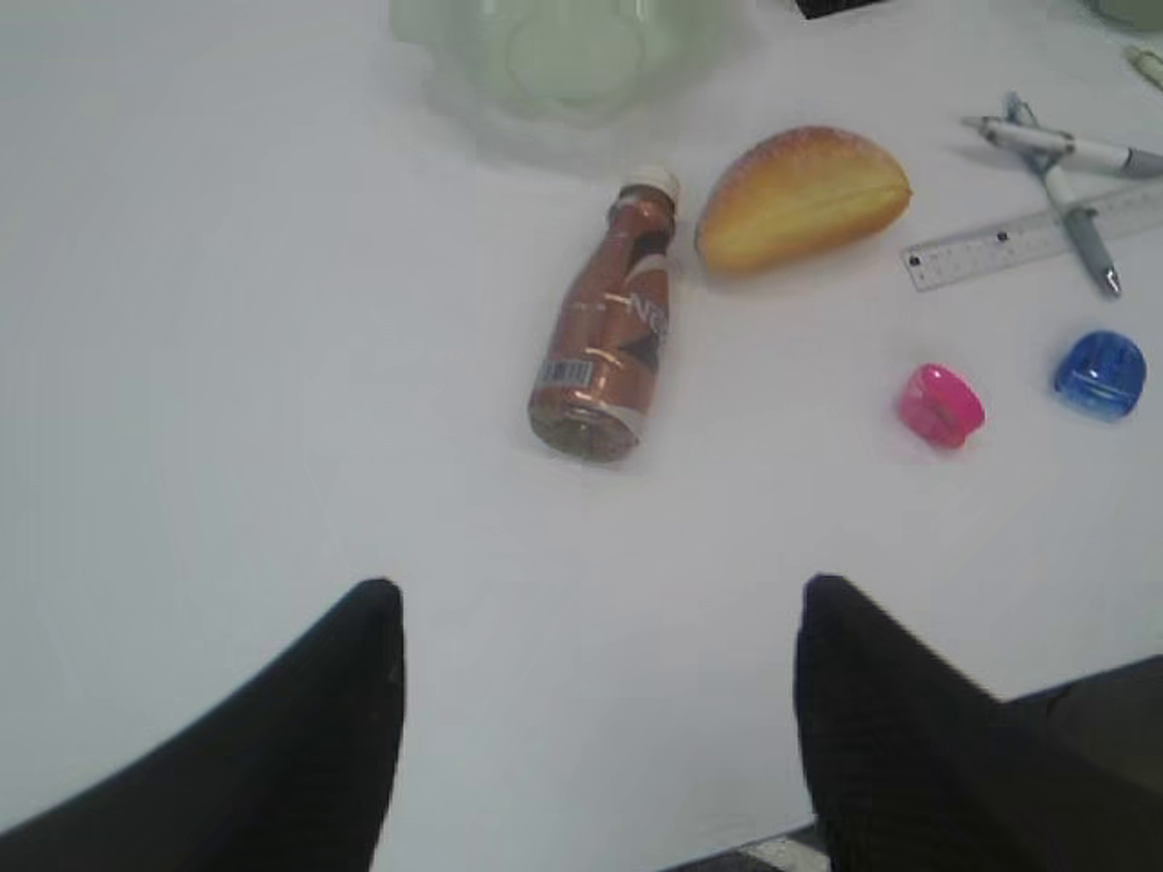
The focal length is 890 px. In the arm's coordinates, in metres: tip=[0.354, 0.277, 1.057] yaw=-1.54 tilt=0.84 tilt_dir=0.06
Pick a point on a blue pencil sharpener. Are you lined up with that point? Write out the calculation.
Blue pencil sharpener: at (1100, 380)
Going straight down, the gripper lands at: (610, 794)
Offset right in the image: about 0.244 m
Offset up in the image: about 0.192 m
Image right, in the arm's axes = (cos(yaw), sin(yaw)) = (cos(-1.54), sin(-1.54)) = (0.031, -1.000)
Image up, in the arm's axes = (-sin(yaw), cos(yaw)) = (1.000, 0.031)
Move = offset right * image right + offset up * image up = 0.244 * (0.031, -1.000) + 0.192 * (1.000, 0.031) = (0.200, -0.238) m
New position = tip + move = (0.354, 0.277) + (0.200, -0.238) = (0.554, 0.039) m
Distance to move = sqrt(0.200^2 + (-0.238)^2) = 0.311 m
Lined up (within 0.02 m)? 0.311 >= 0.02, so no
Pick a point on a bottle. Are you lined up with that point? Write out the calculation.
Bottle: at (600, 371)
Going straight down, the gripper lands at: (610, 794)
Offset right in the image: about -0.005 m
Offset up in the image: about 0.176 m
Image right, in the arm's axes = (cos(yaw), sin(yaw)) = (cos(-1.54), sin(-1.54)) = (0.031, -1.000)
Image up, in the arm's axes = (-sin(yaw), cos(yaw)) = (1.000, 0.031)
Move = offset right * image right + offset up * image up = -0.005 * (0.031, -1.000) + 0.176 * (1.000, 0.031) = (0.176, 0.010) m
New position = tip + move = (0.354, 0.277) + (0.176, 0.010) = (0.530, 0.287) m
Distance to move = sqrt(0.176^2 + 0.010^2) = 0.176 m
Lined up (within 0.02 m)? 0.176 >= 0.02, so no
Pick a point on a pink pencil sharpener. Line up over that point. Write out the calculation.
Pink pencil sharpener: at (938, 407)
Going straight down, the gripper lands at: (610, 794)
Offset right in the image: about 0.157 m
Offset up in the image: about 0.169 m
Image right, in the arm's axes = (cos(yaw), sin(yaw)) = (cos(-1.54), sin(-1.54)) = (0.031, -1.000)
Image up, in the arm's axes = (-sin(yaw), cos(yaw)) = (1.000, 0.031)
Move = offset right * image right + offset up * image up = 0.157 * (0.031, -1.000) + 0.169 * (1.000, 0.031) = (0.174, -0.152) m
New position = tip + move = (0.354, 0.277) + (0.174, -0.152) = (0.528, 0.125) m
Distance to move = sqrt(0.174^2 + (-0.152)^2) = 0.231 m
Lined up before moving (within 0.02 m)? 0.231 >= 0.02, so no
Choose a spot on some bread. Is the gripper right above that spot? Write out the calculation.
Bread: at (813, 189)
Going straight down, the gripper lands at: (610, 794)
Offset right in the image: about 0.105 m
Offset up in the image: about 0.282 m
Image right, in the arm's axes = (cos(yaw), sin(yaw)) = (cos(-1.54), sin(-1.54)) = (0.031, -1.000)
Image up, in the arm's axes = (-sin(yaw), cos(yaw)) = (1.000, 0.031)
Move = offset right * image right + offset up * image up = 0.105 * (0.031, -1.000) + 0.282 * (1.000, 0.031) = (0.285, -0.096) m
New position = tip + move = (0.354, 0.277) + (0.285, -0.096) = (0.639, 0.181) m
Distance to move = sqrt(0.285^2 + (-0.096)^2) = 0.301 m
Lined up (within 0.02 m)? 0.301 >= 0.02, so no
